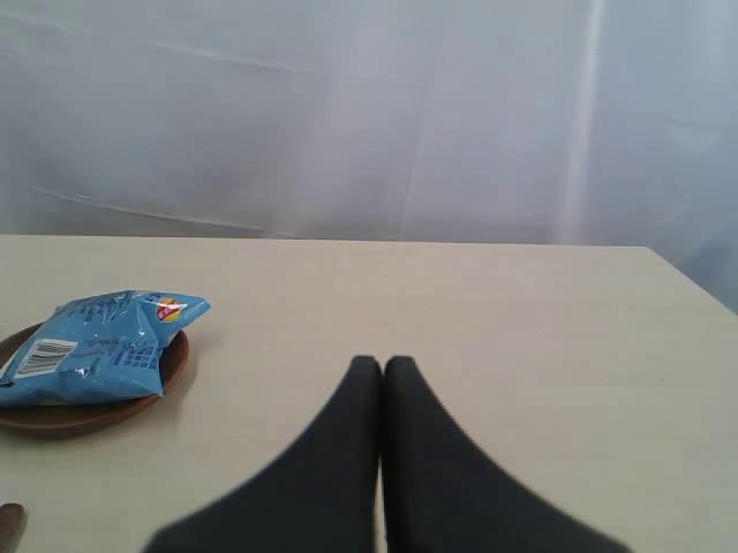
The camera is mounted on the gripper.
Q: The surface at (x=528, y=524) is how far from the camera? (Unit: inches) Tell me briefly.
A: Looking through the camera, the surface at (x=528, y=524) is about 2.4 in away.
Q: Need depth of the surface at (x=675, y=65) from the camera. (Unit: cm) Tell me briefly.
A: The z-distance from the camera to the surface at (x=675, y=65) is 89.4 cm.
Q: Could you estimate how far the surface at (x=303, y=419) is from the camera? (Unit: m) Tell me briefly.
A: The distance from the camera to the surface at (x=303, y=419) is 0.411 m.
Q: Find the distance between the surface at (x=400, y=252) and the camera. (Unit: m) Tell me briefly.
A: The depth of the surface at (x=400, y=252) is 0.681 m.
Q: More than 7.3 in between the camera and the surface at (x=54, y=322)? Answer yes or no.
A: Yes.
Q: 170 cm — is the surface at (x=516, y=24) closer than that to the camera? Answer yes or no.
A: Yes.
